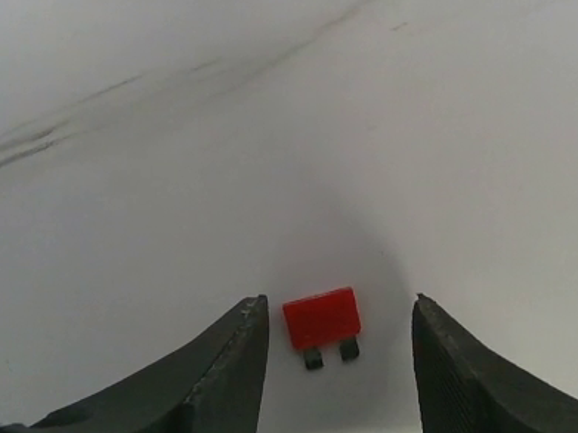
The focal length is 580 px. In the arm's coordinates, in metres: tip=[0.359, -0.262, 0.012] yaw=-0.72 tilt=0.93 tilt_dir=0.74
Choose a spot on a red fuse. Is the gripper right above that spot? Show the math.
Red fuse: pixel (325, 318)
Spot straight below the gripper: (314, 304)
Gap right in the image ≈ 0.003 m
Gap up in the image ≈ -0.004 m
Image right, in the arm's axes = (cos(yaw), sin(yaw)) = (cos(-0.72), sin(-0.72)) = (0.752, -0.659)
Image up, in the arm's axes = (-sin(yaw), cos(yaw)) = (0.659, 0.752)
Move = gap right · image right + gap up · image up = 0.003 · (0.752, -0.659) + (-0.004) · (0.659, 0.752) = (0.000, -0.005) m
Goal = tip + move = (0.359, -0.262) + (0.000, -0.005) = (0.359, -0.267) m
Distance to move = √(0.000² + (-0.005)²) = 0.005 m
Lined up (within 0.02 m)? 0.005 < 0.02, so yes
